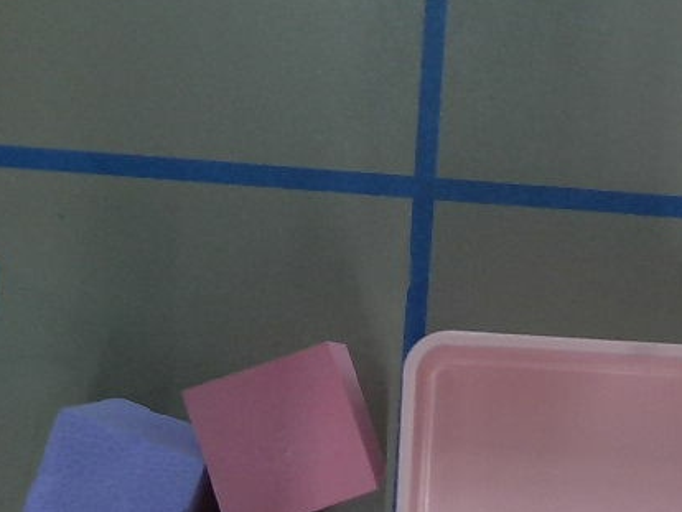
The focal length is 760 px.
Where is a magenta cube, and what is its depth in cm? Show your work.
Location: (284, 430)
Edge pixels: (262, 365), (311, 510)
Apparent size = √((311 - 262)² + (510 - 365)²) = 153 px
Actual size ≈ 5.9 cm
Depth = focal length × actual size / apparent size = 760 × 5.9 / 153 = 29.3 cm
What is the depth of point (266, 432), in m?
0.293
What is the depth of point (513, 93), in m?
0.353
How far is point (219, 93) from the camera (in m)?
0.350
